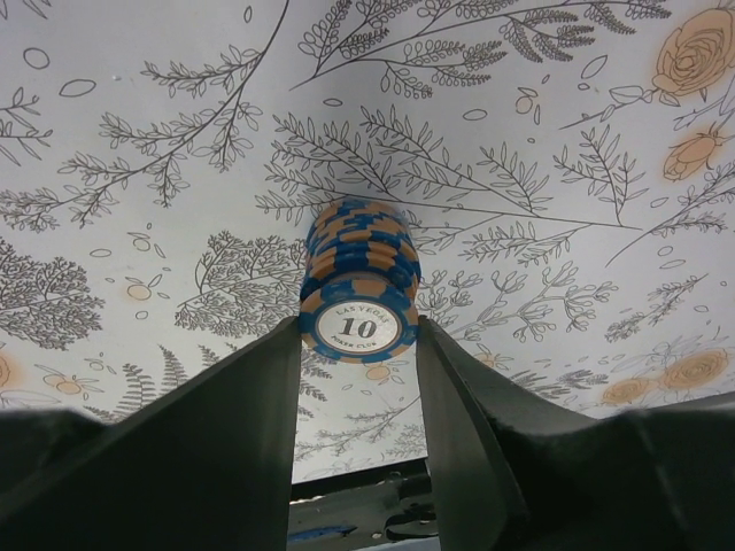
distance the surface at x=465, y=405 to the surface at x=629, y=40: 0.13 m
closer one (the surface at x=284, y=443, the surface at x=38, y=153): The surface at x=284, y=443
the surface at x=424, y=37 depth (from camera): 0.13 m
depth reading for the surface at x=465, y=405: 0.08 m
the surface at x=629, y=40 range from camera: 0.14 m
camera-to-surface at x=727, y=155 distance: 0.17 m
